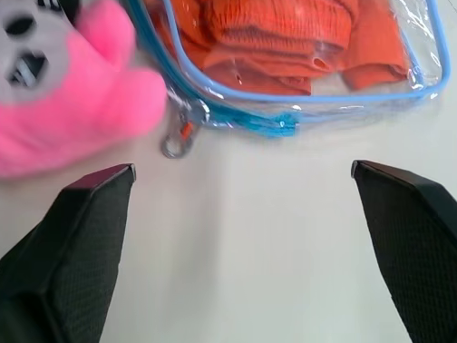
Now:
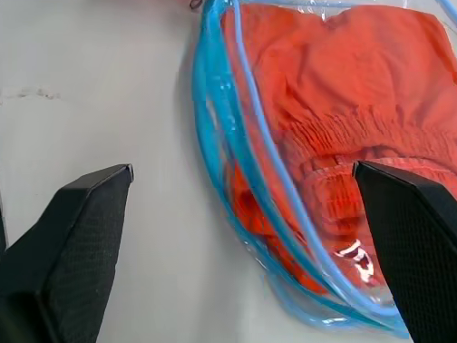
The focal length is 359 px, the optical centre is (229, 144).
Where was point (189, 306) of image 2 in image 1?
hidden
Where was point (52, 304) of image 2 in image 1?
on the gripper
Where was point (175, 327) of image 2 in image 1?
hidden
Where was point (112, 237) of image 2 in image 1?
on the gripper
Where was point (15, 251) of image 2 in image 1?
on the gripper
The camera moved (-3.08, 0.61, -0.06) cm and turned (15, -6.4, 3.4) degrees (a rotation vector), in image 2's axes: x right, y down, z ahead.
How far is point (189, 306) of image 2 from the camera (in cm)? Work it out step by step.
Same point in image 1: hidden, so can't triangulate
Depth ≈ 18.5 cm
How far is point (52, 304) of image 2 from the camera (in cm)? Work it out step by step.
Same point in image 1: it moves with the camera, so can't triangulate
Depth ≈ 5.7 cm
